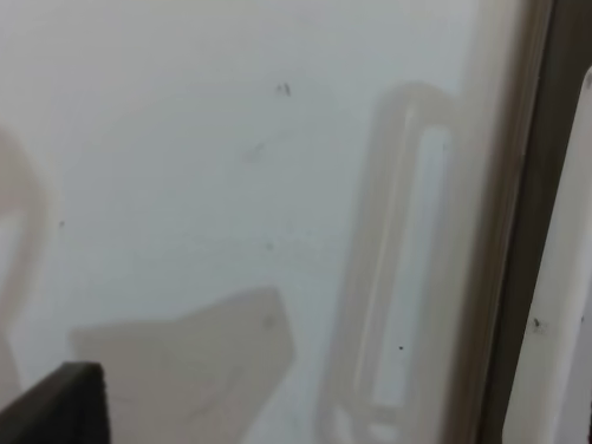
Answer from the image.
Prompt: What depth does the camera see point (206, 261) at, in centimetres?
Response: approximately 17.7 centimetres

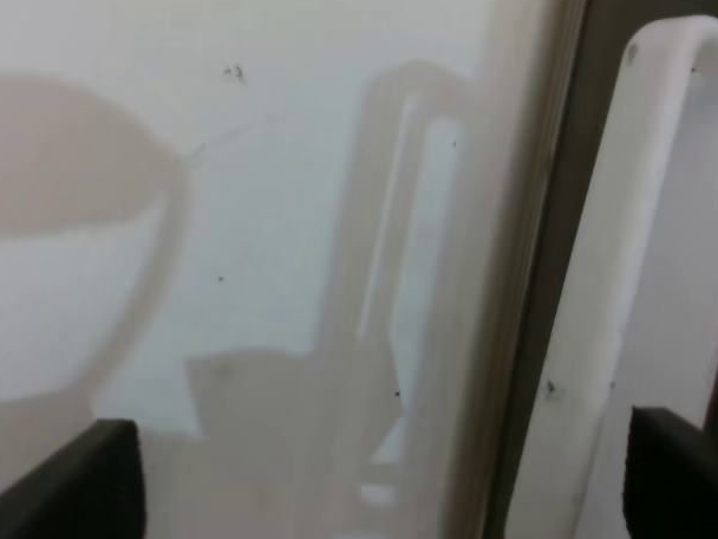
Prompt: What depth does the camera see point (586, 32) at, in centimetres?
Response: approximately 18.3 centimetres

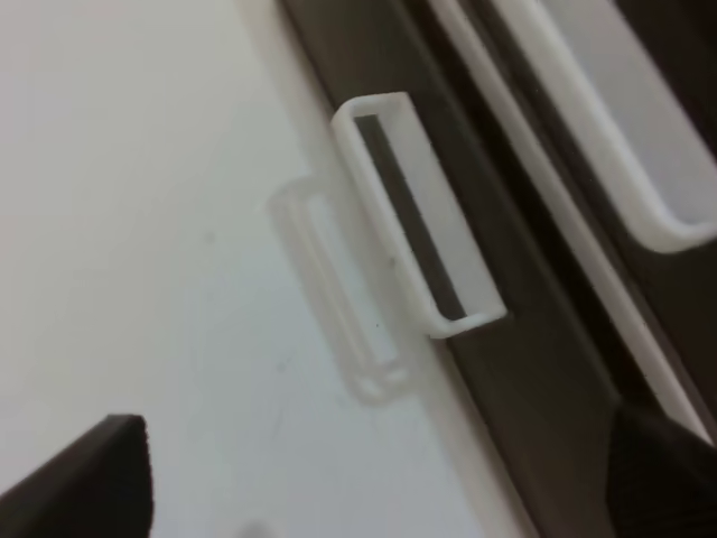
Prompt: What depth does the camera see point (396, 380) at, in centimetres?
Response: approximately 30.1 centimetres

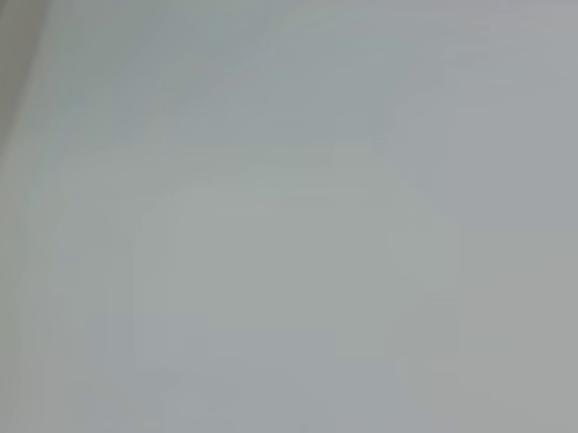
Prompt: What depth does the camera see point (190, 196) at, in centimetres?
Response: approximately 51.2 centimetres

